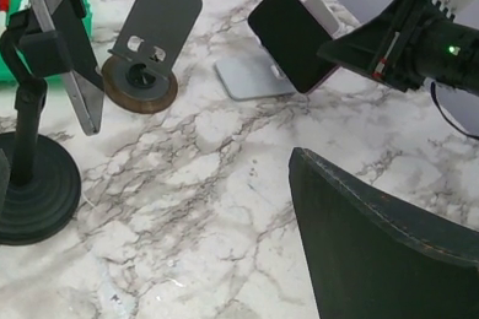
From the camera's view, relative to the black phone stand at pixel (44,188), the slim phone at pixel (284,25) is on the right.
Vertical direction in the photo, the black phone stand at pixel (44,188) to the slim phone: up.
